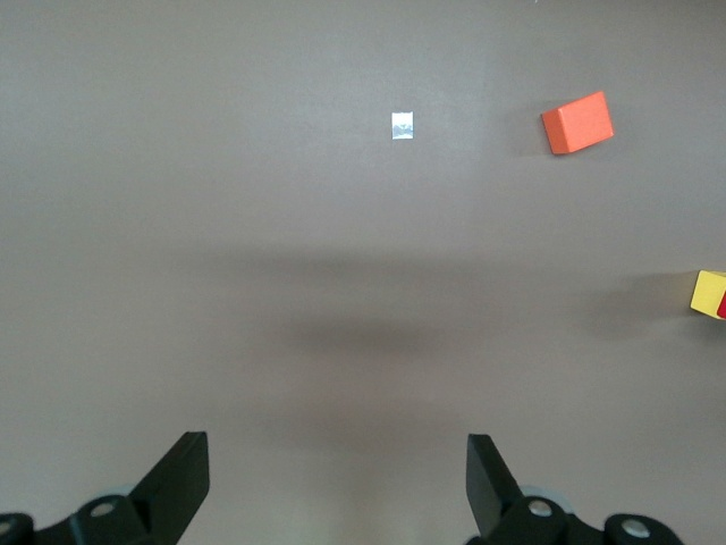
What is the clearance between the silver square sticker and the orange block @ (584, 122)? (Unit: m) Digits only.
0.141
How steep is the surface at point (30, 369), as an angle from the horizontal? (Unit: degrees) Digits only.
0
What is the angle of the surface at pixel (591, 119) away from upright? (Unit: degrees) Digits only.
89
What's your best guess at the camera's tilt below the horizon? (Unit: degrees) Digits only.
76
